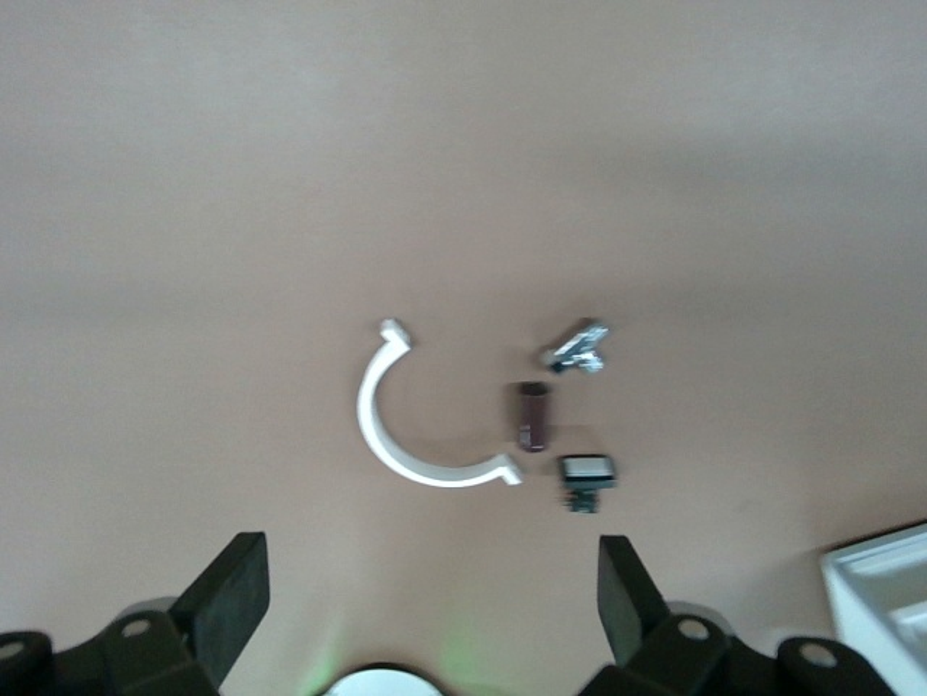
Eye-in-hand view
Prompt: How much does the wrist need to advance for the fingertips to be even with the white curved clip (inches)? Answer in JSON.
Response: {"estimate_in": 14.7}

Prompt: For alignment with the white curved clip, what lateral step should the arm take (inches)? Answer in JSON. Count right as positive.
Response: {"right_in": 1.5}

